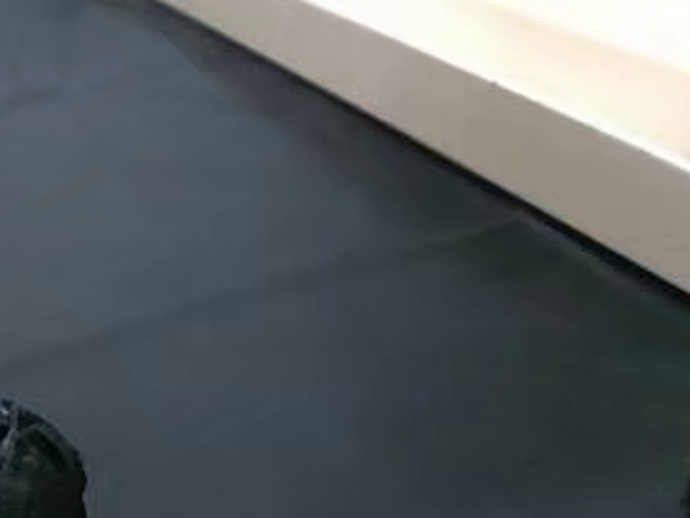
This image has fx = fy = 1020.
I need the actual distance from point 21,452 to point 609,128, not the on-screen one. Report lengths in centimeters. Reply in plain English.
About 22.9 centimetres apart.

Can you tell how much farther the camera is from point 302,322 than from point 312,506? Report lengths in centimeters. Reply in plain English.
By about 6.2 centimetres.

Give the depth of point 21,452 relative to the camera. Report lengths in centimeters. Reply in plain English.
I'd estimate 9.0 centimetres.

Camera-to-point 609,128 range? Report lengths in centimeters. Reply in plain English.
Maybe 28.7 centimetres.

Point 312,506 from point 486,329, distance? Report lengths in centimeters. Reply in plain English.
Roughly 7.5 centimetres.

